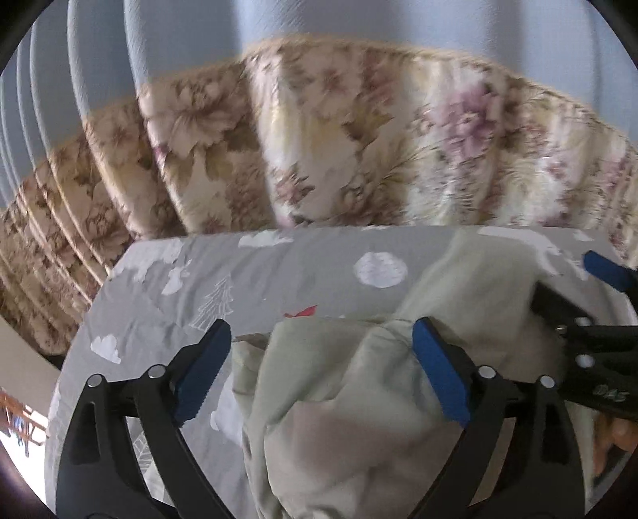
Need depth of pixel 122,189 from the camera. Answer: 30.4 cm
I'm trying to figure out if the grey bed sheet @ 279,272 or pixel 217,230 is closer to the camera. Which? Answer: the grey bed sheet @ 279,272
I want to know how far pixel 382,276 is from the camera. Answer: 26.4 cm
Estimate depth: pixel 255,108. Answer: 27.0 cm
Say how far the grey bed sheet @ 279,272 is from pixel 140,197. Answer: 29.4 cm
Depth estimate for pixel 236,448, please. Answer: 14.4 cm
